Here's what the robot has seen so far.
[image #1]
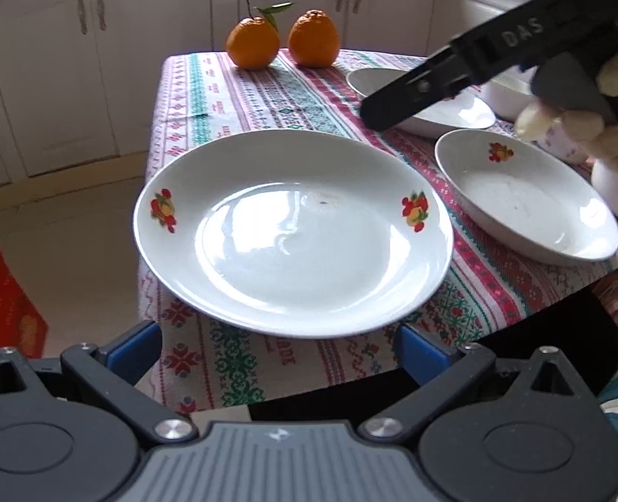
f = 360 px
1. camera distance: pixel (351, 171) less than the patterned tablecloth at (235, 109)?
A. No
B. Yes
B
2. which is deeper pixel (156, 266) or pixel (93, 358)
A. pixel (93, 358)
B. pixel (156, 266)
B
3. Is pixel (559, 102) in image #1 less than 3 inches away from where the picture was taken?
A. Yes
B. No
B
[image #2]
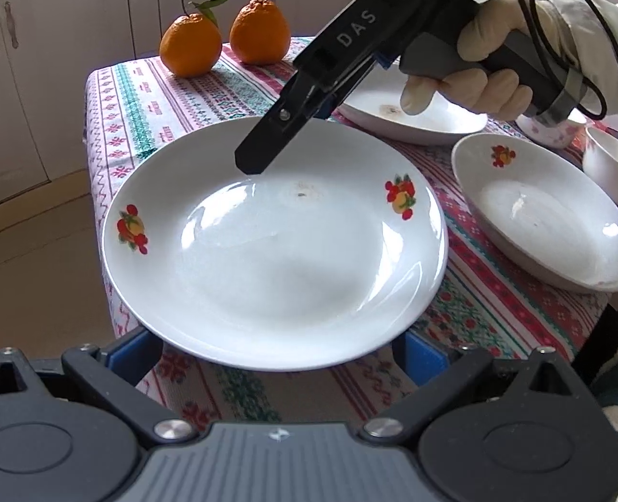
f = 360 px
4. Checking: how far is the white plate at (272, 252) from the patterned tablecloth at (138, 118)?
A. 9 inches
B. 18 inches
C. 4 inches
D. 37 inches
A
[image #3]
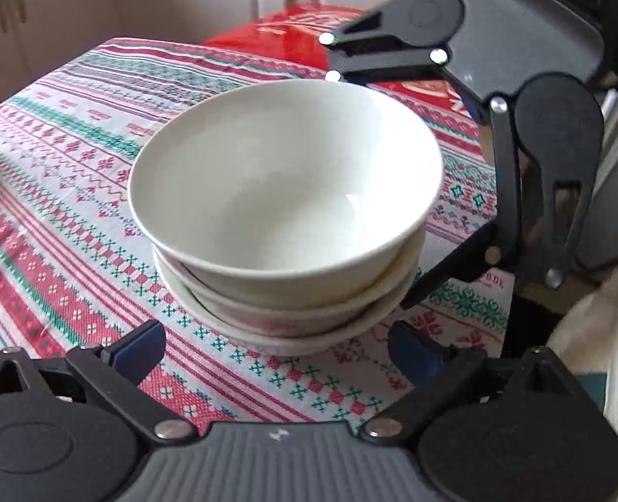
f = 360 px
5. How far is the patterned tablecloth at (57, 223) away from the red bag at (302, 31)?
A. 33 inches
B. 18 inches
B
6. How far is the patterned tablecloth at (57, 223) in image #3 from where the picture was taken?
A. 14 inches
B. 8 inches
B
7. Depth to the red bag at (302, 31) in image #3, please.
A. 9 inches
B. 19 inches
B
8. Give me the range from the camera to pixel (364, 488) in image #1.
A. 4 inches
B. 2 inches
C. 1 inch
B
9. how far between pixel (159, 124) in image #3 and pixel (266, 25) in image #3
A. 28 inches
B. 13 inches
B
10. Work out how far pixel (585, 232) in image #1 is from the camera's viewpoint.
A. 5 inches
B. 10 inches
B
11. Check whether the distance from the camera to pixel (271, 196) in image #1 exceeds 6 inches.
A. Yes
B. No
A
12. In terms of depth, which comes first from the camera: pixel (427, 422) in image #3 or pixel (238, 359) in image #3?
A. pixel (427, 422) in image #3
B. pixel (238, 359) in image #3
A
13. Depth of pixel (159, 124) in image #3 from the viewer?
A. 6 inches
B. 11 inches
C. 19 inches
B
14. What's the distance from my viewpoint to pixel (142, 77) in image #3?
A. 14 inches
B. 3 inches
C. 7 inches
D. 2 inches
A
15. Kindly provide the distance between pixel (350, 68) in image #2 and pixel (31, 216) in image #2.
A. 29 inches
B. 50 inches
B
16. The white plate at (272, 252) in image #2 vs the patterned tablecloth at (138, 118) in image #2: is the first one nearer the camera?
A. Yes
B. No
A
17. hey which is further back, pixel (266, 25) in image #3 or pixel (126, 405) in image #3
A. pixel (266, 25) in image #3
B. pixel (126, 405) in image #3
A
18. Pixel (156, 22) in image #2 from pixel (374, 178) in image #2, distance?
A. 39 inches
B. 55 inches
A
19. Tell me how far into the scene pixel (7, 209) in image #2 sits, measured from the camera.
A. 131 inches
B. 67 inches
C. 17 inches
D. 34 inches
D
